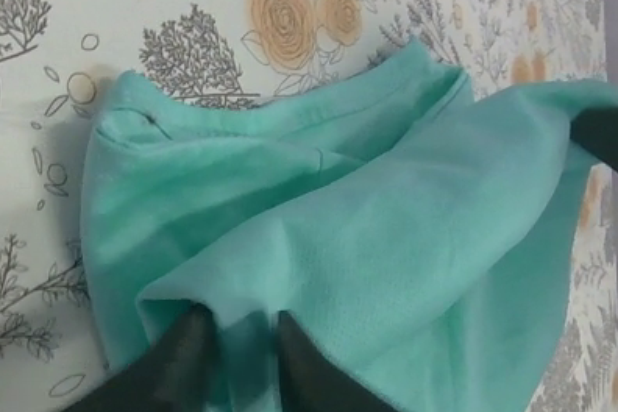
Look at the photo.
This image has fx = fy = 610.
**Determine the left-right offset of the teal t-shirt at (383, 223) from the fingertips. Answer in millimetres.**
Right by 43 millimetres

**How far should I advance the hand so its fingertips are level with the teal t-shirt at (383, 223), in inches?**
1.6 inches

